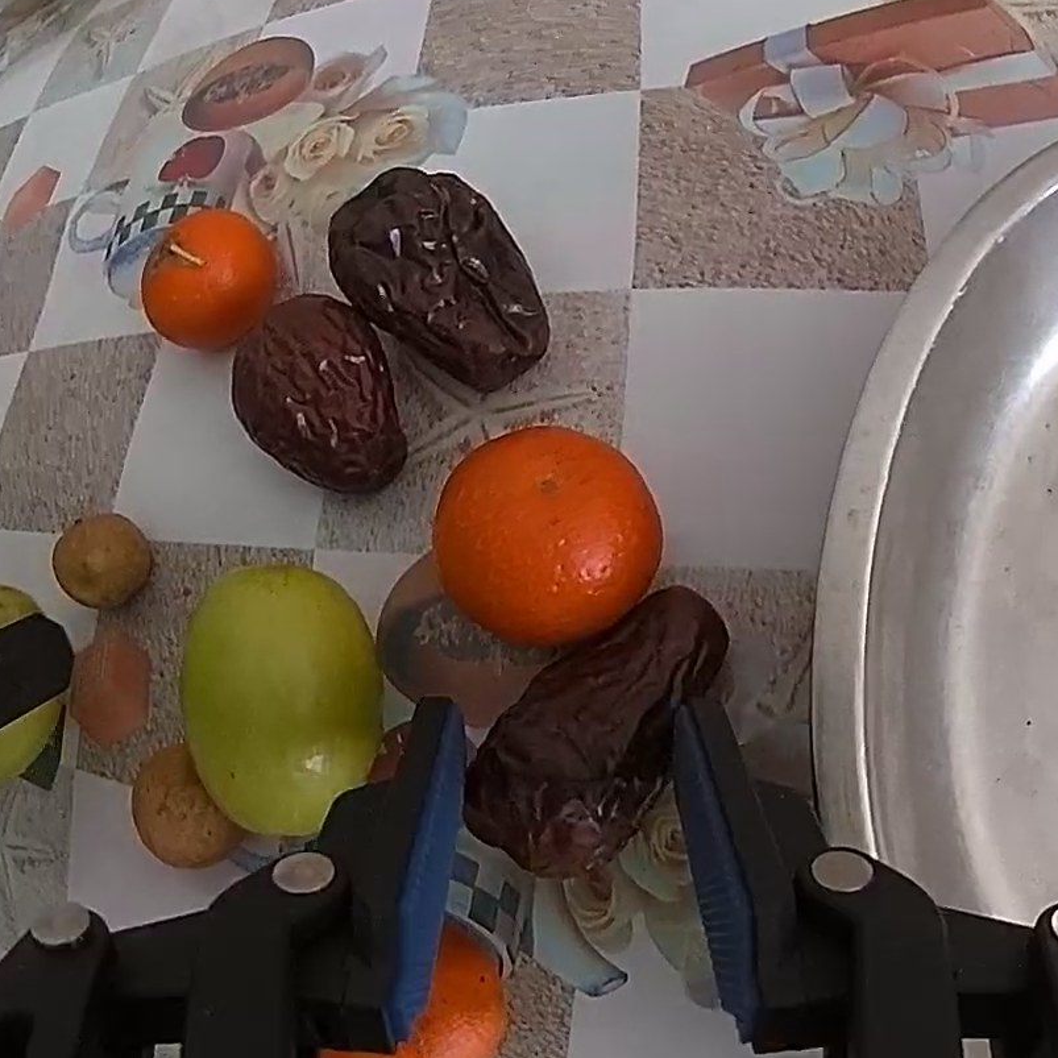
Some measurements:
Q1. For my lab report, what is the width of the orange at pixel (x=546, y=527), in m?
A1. around 0.039 metres

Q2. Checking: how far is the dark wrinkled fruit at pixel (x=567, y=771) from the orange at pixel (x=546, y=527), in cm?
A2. around 3.9 centimetres

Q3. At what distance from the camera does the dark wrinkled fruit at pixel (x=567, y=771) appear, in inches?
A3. around 4.6 inches

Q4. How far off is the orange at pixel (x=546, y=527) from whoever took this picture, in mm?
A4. around 131 millimetres

